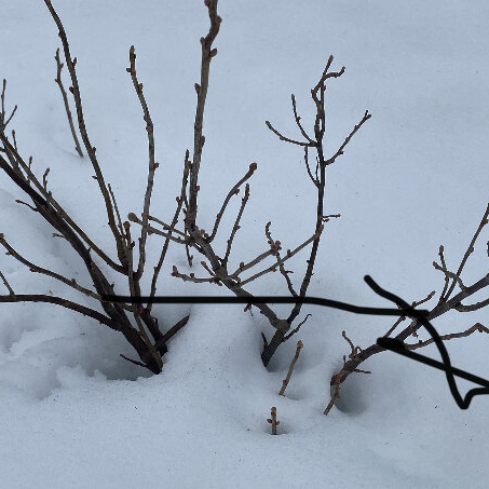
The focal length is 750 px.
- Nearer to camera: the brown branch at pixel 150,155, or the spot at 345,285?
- The brown branch at pixel 150,155
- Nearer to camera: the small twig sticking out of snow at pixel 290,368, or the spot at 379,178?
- The small twig sticking out of snow at pixel 290,368
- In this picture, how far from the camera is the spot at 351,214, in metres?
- 1.591 m
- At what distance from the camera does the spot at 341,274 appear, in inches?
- 58.4 in
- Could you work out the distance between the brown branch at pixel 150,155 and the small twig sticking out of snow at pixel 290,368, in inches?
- 16.2 in
